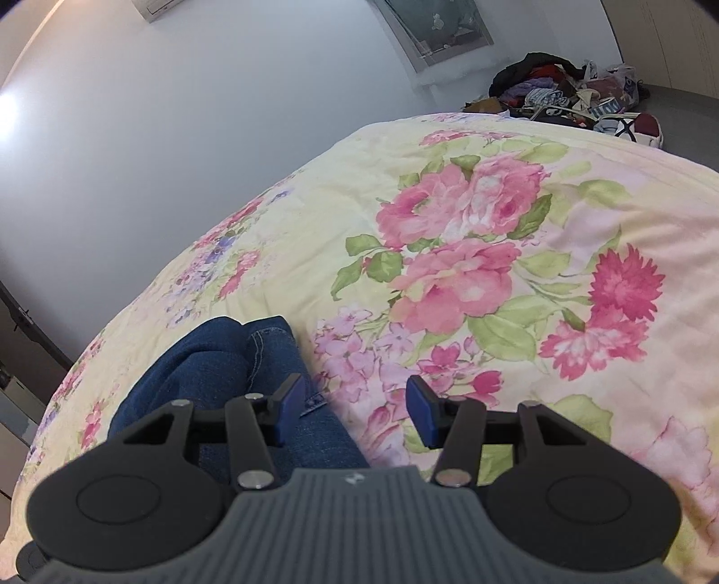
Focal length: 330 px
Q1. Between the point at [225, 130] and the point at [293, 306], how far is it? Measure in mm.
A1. 1850 mm

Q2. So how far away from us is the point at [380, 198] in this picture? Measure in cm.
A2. 49.8 cm

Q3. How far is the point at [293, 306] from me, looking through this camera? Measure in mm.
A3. 392 mm

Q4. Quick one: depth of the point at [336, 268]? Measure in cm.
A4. 40.6 cm

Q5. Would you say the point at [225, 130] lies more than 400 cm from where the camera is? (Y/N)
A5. N

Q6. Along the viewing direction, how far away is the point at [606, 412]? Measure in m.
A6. 0.139 m

